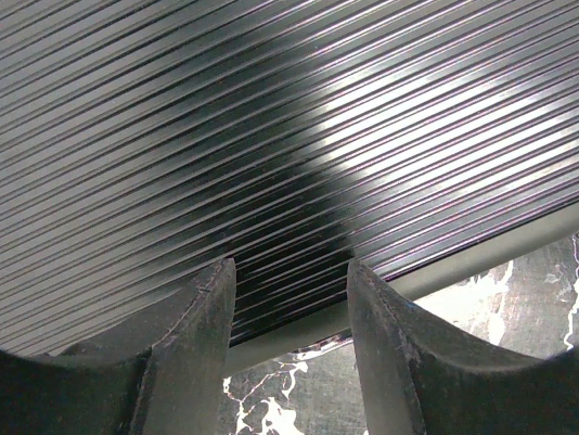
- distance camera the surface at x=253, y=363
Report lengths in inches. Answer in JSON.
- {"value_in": 6.3}
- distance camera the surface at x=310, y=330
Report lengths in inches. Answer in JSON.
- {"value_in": 6.2}
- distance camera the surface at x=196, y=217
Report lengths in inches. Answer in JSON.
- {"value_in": 5.8}
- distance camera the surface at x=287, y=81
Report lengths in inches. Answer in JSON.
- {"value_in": 5.4}
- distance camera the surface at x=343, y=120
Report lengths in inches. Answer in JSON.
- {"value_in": 5.5}
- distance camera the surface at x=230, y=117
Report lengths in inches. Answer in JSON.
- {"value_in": 5.5}
